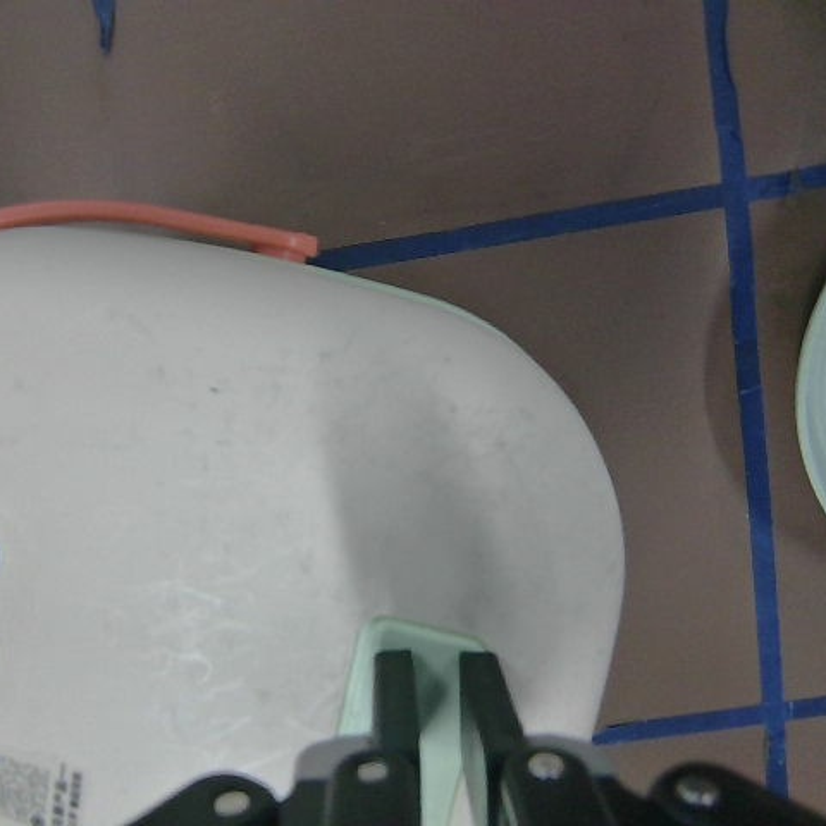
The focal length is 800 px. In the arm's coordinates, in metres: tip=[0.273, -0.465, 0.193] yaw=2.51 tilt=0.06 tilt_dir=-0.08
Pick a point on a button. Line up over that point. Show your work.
Button: at (376, 646)
Spot straight below the gripper: (435, 698)
Offset right in the image ≈ -0.012 m
Offset up in the image ≈ 0.008 m
Image right, in the arm's axes = (cos(yaw), sin(yaw)) = (cos(2.51), sin(2.51)) = (-0.807, 0.590)
Image up, in the arm's axes = (-sin(yaw), cos(yaw)) = (-0.590, -0.807)
Move = offset right · image right + offset up · image up = -0.012 · (-0.807, 0.590) + 0.008 · (-0.590, -0.807) = (0.005, -0.014) m
New position = tip + move = (0.273, -0.465) + (0.005, -0.014) = (0.278, -0.479) m
Distance to move = √(0.005² + (-0.014)²) = 0.015 m
Already lined up (within 0.02 m)? 0.015 < 0.02, so yes
